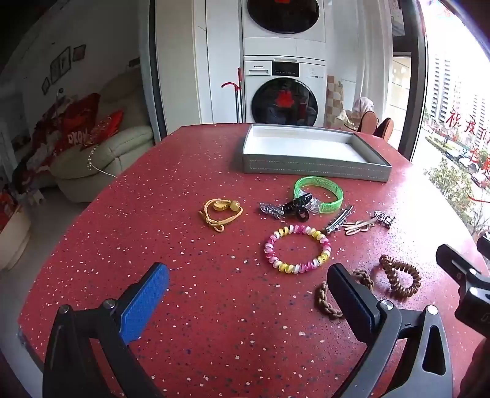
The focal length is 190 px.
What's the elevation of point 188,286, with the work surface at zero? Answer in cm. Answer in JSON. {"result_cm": 0.0}
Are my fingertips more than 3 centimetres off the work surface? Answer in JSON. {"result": true}
